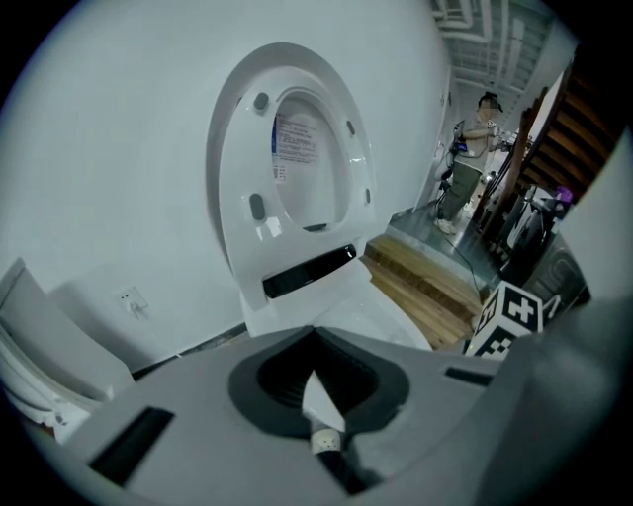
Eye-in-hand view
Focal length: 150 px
From the camera, how far is the spot at pixel [429, 201], in m?
2.566
Depth to the lid at [297, 167], please. Give it in m.
0.310
Which is the more distant of the spot at pixel [305, 150] and the spot at pixel [438, 222]?
spot at pixel [438, 222]
